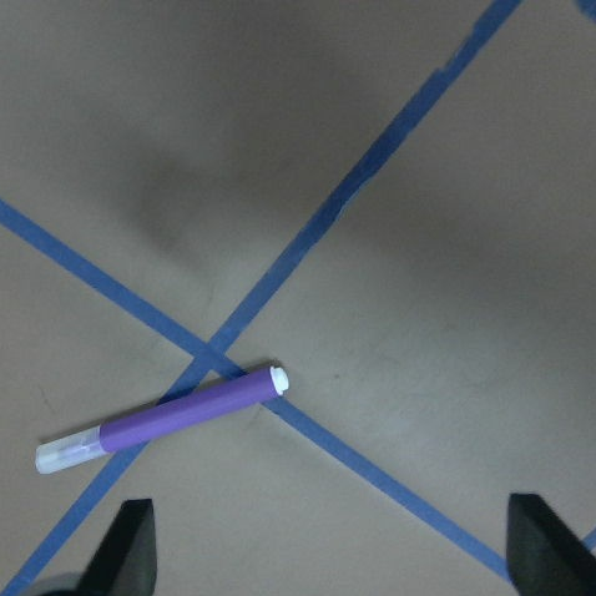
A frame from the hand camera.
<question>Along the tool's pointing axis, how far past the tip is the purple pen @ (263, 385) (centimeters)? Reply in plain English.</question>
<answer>In the gripper's forward direction, the gap from the tips to the purple pen @ (263, 385) measures 12.1 cm.</answer>
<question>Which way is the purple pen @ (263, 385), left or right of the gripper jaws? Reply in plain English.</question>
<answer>The side of the gripper that the purple pen @ (263, 385) is on is the left.</answer>
